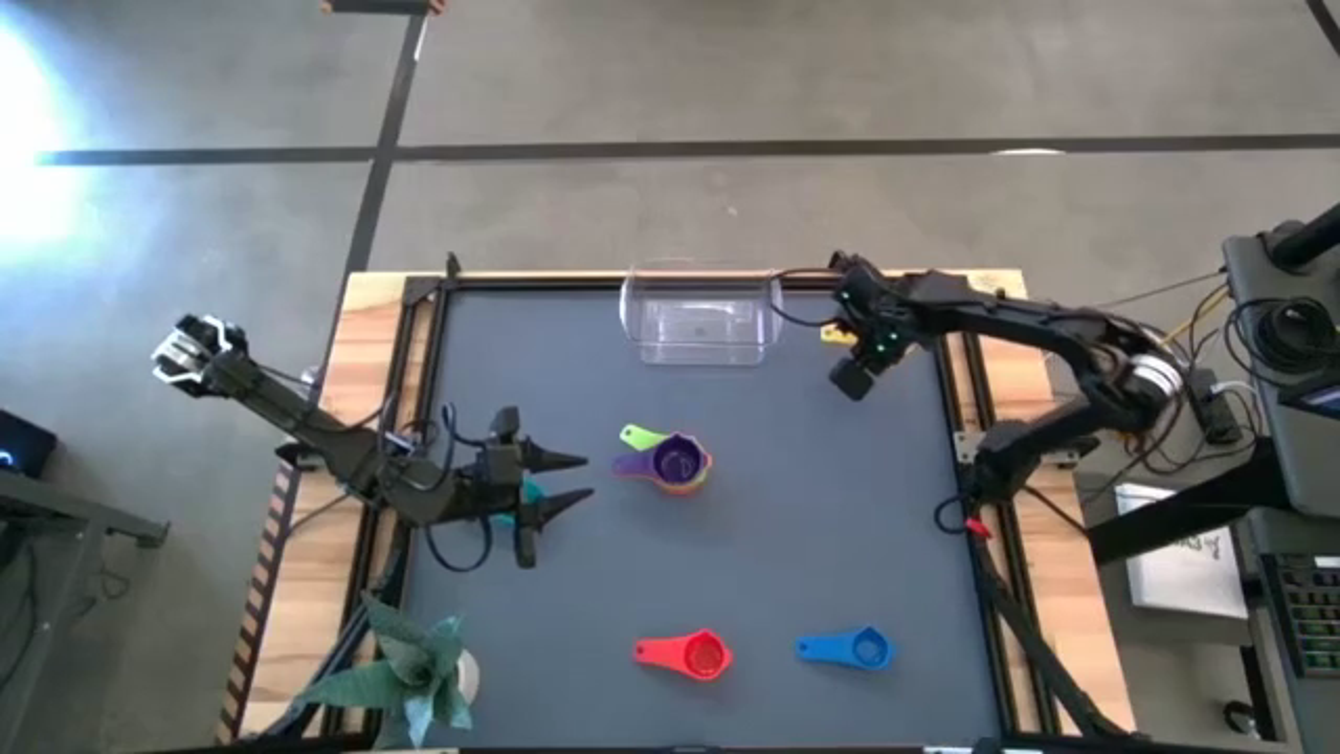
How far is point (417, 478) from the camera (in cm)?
65.9
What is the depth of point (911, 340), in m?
0.878
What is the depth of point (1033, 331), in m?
0.719
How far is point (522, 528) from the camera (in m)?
0.722
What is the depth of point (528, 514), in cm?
74.1
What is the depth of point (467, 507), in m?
0.728
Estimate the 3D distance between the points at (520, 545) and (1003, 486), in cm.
65.7
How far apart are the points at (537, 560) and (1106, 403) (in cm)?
61.6
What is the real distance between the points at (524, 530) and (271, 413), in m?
0.297
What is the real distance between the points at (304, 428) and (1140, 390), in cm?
86.9
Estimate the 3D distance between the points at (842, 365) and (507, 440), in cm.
49.1
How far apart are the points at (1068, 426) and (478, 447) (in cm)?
67.6
